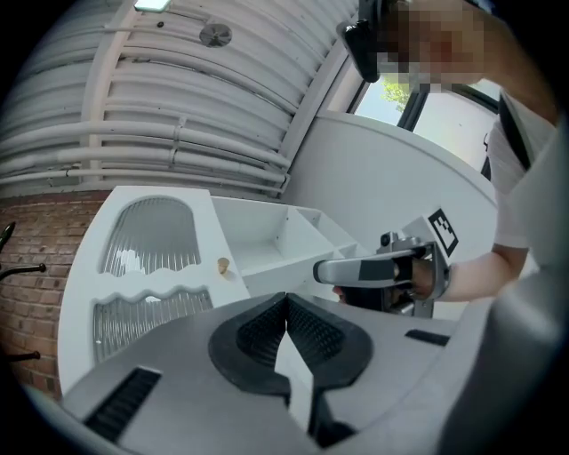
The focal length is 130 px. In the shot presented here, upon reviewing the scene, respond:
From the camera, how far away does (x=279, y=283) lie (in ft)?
1.300

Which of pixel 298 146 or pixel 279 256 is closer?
pixel 279 256

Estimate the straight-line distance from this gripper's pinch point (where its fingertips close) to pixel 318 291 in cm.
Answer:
51.0

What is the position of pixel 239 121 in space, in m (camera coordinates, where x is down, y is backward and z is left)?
(-1.037, -1.073, 0.441)

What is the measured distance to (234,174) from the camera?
1064 millimetres

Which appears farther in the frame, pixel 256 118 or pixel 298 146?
pixel 298 146

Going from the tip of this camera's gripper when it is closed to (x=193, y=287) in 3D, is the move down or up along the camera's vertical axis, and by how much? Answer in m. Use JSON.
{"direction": "down", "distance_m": 0.039}

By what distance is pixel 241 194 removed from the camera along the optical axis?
1.267 m

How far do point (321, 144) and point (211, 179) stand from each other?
1087 mm

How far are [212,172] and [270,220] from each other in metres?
0.705

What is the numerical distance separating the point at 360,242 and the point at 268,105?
1.589 metres

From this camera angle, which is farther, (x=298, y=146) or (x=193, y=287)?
(x=298, y=146)

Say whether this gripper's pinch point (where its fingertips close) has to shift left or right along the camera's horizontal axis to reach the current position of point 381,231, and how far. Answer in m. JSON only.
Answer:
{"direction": "right", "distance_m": 0.700}

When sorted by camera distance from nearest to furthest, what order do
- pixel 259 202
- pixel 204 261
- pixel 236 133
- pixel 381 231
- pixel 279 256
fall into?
pixel 204 261 → pixel 259 202 → pixel 279 256 → pixel 381 231 → pixel 236 133

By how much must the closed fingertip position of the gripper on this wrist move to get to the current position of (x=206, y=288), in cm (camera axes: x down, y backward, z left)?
(4.2, -7.2, 13.0)

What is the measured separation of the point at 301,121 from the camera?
1.226 metres

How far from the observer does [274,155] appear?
1098 mm

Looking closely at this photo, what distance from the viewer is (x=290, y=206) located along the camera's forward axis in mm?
686

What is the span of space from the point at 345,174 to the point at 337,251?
0.838 metres

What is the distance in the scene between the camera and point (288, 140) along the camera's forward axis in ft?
4.529

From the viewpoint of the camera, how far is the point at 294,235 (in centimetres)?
65.8

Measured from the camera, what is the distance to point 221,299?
6.97 inches

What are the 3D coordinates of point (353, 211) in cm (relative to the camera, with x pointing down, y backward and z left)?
(-12.6, -101.8, -55.5)

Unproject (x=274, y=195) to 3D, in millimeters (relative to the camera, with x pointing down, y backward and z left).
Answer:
(-405, -1646, 133)

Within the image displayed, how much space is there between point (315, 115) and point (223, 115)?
0.960 m

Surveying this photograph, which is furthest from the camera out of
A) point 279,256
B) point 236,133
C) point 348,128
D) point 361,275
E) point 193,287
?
point 236,133

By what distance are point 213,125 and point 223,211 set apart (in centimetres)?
107.4
